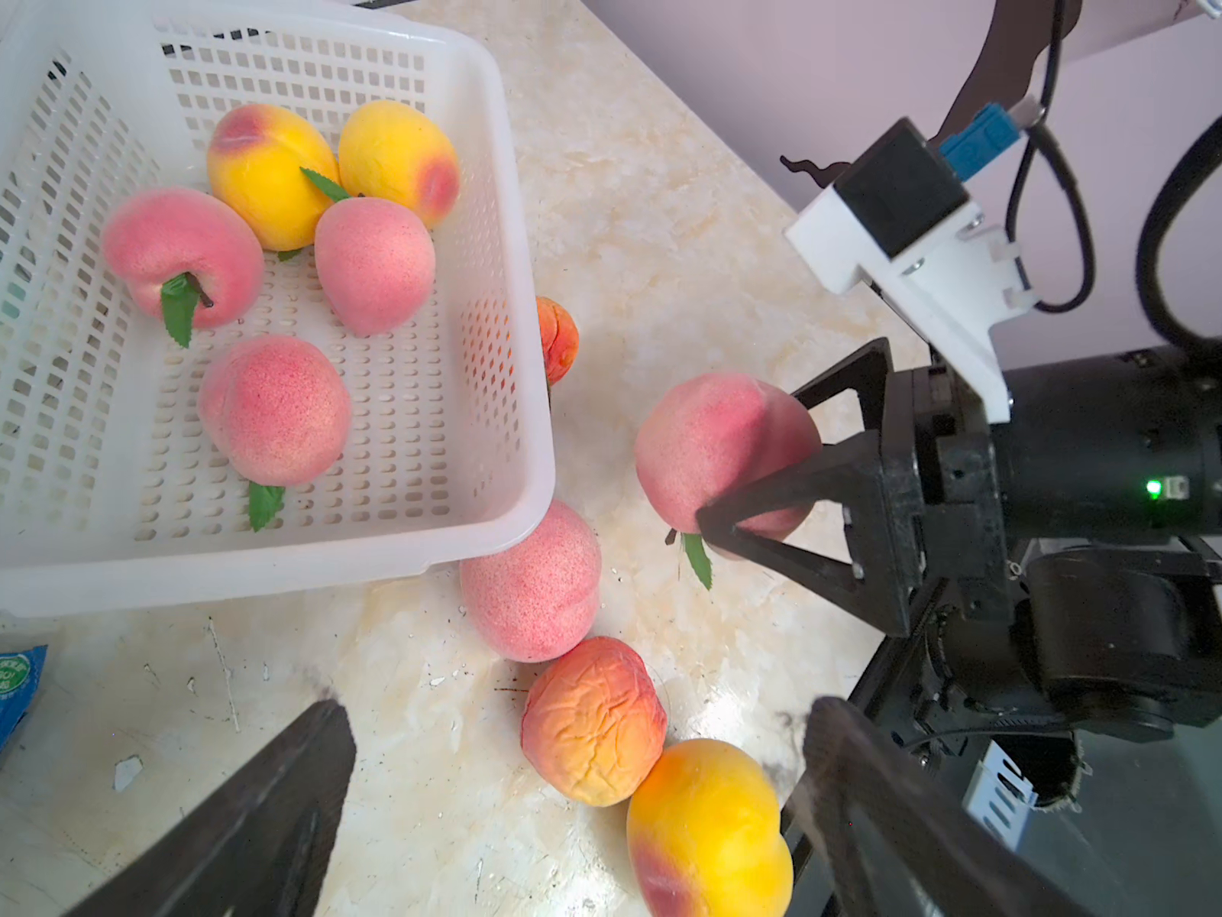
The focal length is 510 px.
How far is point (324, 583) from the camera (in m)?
0.204
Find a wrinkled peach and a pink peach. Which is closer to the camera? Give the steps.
Wrinkled peach: pixel (593, 718), depth ≈ 24.6 cm
Pink peach: pixel (713, 436), depth ≈ 21.8 cm
Compare the depths: 21.8 < 24.6
Closer: pink peach
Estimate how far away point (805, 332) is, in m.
0.486
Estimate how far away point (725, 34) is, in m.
0.584
